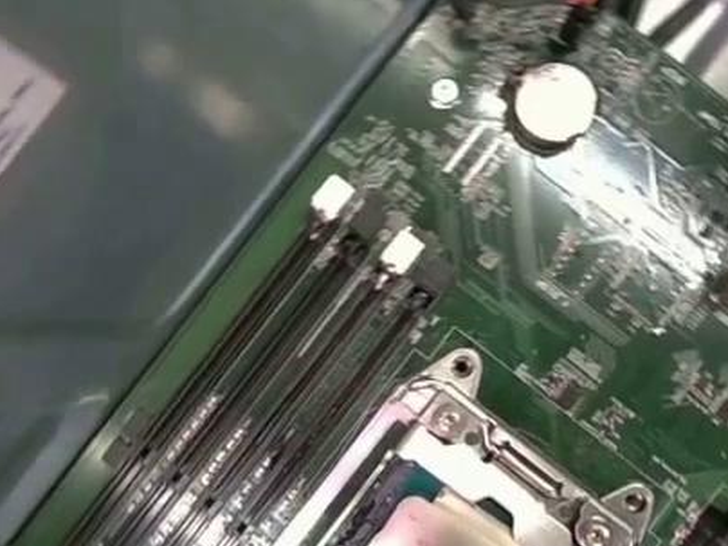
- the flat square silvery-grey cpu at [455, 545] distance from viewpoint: 169 millimetres.
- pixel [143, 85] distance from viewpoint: 98 millimetres.
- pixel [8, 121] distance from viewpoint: 78 millimetres.
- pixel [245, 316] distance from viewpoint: 181 millimetres.
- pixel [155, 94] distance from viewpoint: 102 millimetres.
